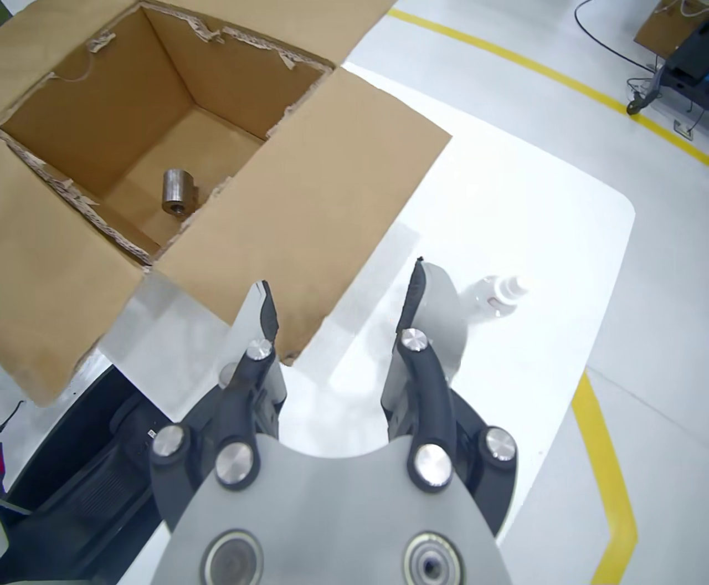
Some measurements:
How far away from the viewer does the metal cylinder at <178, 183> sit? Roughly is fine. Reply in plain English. The camera depth at the metal cylinder at <178, 183> is 13 inches.
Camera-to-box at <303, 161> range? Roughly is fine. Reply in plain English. The box at <303, 161> has a depth from the camera of 8 inches.
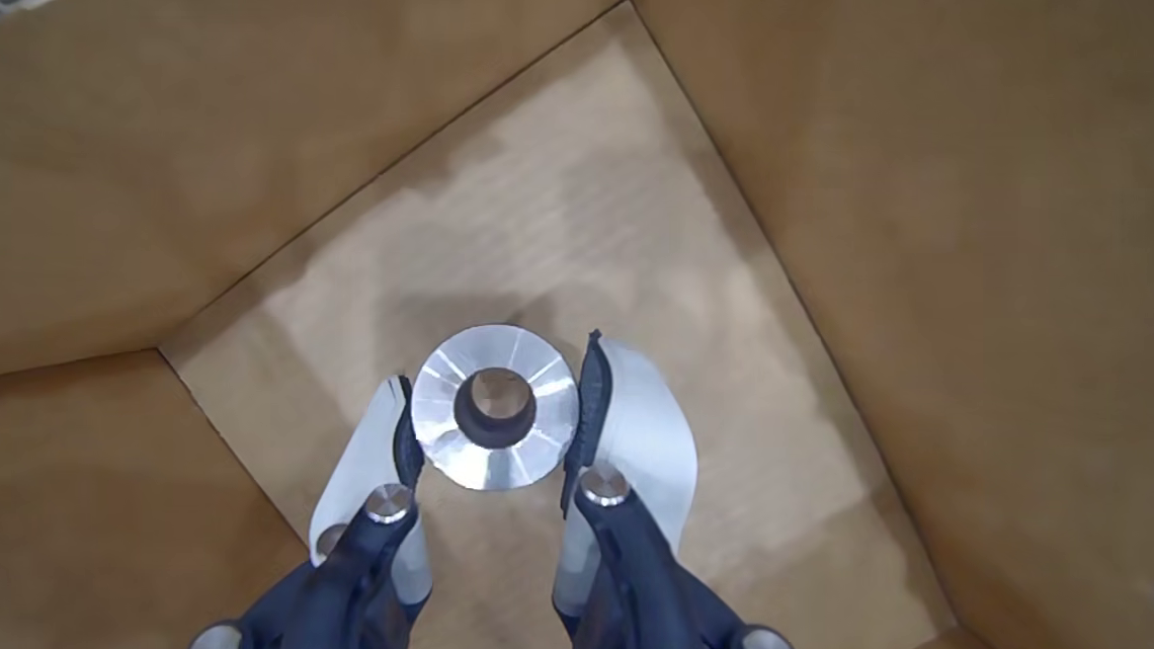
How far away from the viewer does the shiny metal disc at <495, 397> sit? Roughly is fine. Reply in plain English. The camera depth at the shiny metal disc at <495, 397> is 5 inches.
